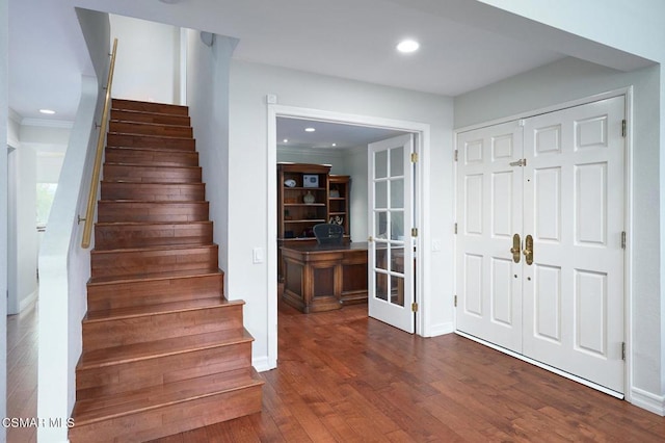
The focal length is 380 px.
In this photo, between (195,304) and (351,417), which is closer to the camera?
(351,417)

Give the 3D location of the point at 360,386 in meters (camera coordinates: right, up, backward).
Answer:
(0.20, -1.21, -2.82)

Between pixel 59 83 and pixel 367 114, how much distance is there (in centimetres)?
299

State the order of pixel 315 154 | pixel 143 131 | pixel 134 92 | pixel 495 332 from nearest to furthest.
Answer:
pixel 495 332 → pixel 143 131 → pixel 134 92 → pixel 315 154

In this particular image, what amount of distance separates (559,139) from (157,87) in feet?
19.1

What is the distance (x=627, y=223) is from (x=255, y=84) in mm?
2878

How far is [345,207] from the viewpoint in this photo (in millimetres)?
8461

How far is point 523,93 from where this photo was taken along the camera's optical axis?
130 inches

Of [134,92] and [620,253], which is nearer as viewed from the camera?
[620,253]

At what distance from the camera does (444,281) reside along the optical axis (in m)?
4.00

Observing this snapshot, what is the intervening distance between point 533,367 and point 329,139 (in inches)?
201

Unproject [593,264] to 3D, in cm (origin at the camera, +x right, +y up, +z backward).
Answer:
(191, -32, -280)

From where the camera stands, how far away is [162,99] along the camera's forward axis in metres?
6.24

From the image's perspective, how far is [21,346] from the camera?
3.68 m

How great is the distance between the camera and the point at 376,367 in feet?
10.4

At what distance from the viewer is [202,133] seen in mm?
4109

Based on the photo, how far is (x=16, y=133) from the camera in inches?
192

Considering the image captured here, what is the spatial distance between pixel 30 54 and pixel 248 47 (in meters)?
1.78

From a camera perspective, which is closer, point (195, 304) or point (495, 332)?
point (195, 304)

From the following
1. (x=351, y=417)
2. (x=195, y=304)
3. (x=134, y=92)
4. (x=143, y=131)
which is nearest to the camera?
(x=351, y=417)

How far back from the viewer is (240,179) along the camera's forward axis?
9.86ft

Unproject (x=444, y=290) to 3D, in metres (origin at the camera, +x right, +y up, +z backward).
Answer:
(1.17, -0.72, -4.01)

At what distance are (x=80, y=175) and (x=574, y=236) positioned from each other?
137 inches
